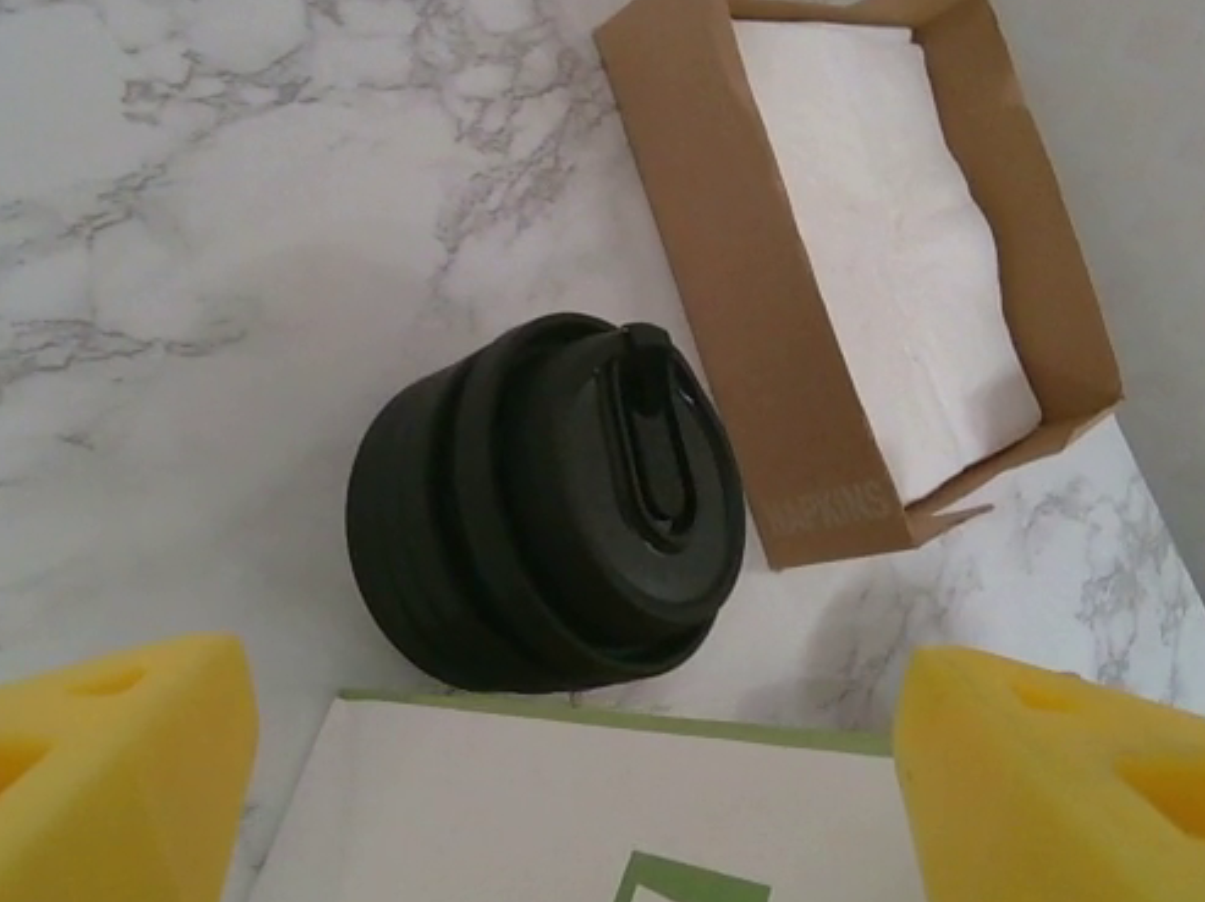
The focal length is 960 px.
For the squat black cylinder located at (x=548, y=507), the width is 9.8 centimeters.
